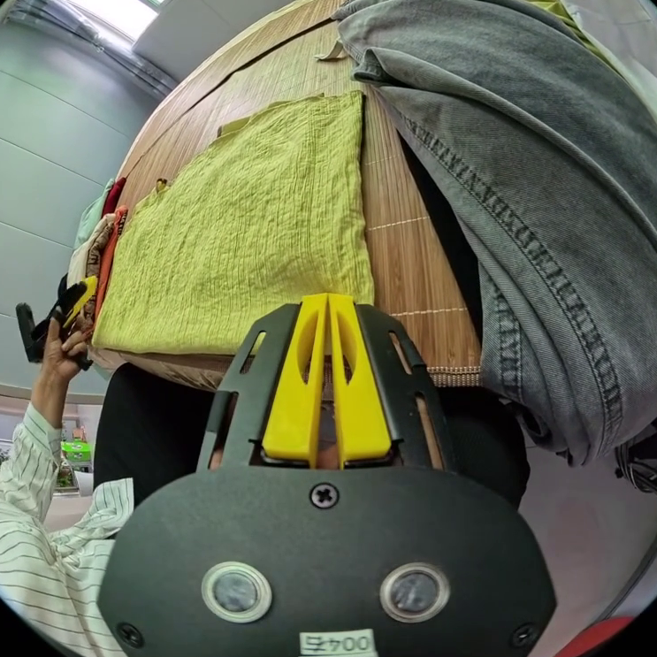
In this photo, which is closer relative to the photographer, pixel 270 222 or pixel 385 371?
pixel 385 371

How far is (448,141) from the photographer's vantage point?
0.385ft

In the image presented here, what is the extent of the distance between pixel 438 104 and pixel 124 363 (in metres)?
0.695

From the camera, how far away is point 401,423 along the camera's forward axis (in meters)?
0.067

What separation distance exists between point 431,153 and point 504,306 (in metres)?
0.116

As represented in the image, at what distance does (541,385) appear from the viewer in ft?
0.320

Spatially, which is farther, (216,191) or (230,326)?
(216,191)

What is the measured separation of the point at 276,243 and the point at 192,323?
0.127m

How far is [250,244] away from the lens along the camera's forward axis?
218 millimetres

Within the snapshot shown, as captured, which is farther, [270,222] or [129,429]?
[129,429]

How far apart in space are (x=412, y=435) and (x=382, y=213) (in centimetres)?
16.7

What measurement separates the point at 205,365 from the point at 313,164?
0.777ft

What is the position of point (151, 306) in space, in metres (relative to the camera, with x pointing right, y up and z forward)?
(-0.258, 0.028, 0.305)

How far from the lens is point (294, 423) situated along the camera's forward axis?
6.8 centimetres

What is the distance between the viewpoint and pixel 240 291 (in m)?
0.213

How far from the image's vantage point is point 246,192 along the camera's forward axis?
0.237m

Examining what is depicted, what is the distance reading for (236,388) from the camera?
76mm

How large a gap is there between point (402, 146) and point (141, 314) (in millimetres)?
408

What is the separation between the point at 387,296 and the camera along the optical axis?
0.167m

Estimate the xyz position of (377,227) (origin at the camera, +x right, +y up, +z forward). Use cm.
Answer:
(3.8, 7.8, 17.8)

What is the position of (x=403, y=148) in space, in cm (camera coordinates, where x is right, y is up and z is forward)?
(6.5, 15.4, 17.1)

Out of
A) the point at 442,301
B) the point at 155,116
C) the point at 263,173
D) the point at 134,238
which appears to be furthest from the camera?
the point at 155,116

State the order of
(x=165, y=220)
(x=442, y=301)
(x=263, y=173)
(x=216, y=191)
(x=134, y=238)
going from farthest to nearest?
(x=134, y=238) > (x=165, y=220) > (x=216, y=191) > (x=263, y=173) > (x=442, y=301)
